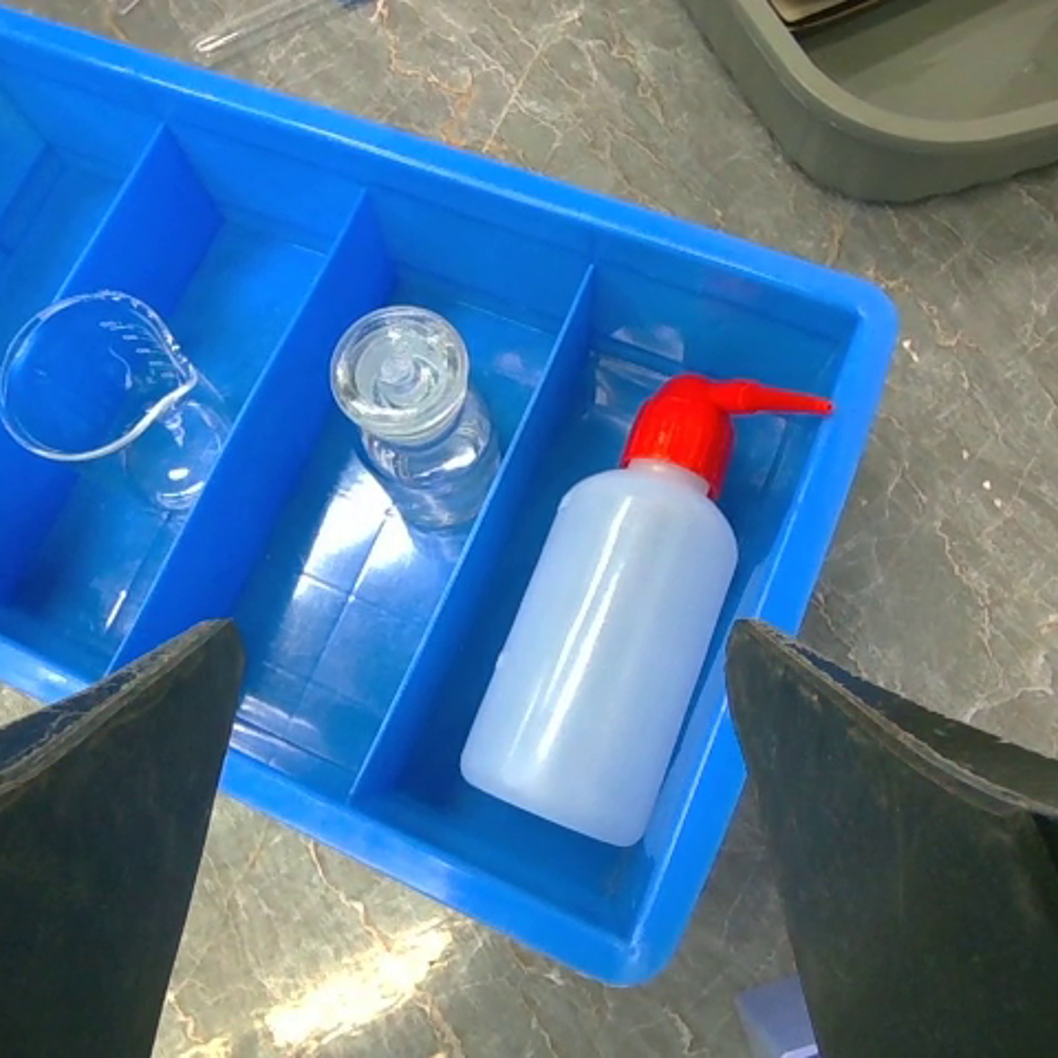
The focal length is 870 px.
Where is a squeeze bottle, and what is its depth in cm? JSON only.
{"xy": [571, 739], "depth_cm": 24.1}
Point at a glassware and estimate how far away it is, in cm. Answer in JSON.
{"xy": [400, 369], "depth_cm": 23.5}
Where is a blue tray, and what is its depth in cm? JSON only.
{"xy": [18, 164], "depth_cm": 34.9}
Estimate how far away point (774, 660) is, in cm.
12.7
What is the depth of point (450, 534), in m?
0.32
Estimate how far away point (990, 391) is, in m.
0.32
